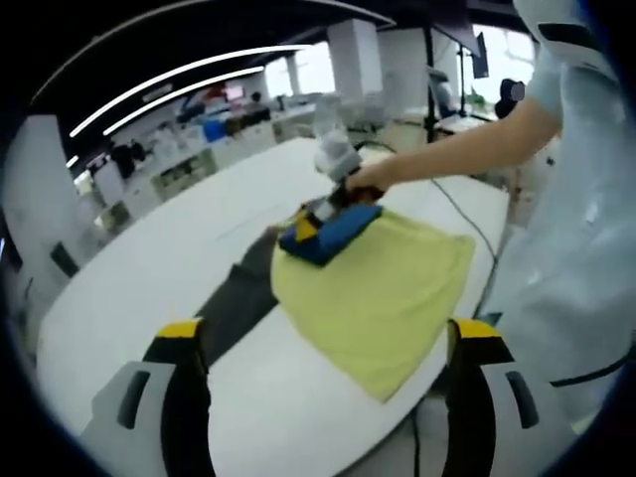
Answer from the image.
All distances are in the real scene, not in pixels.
I'd like to know the distance between the spot at (416,192) and the spot at (355,111). No need to be exact. I'd say 328 cm.
How far away from the viewer does the spot at (388,320) sit? No need to be exact. 29 cm, roughly.
Say the depth of the spot at (416,192). No need to be exact. Close to 57 cm.
depth of the spot at (318,317)
No need to be exact. I'd say 32 cm.
Could you estimate how far the spot at (444,78) is from the camera? No need to be exact. Depth: 71 cm.
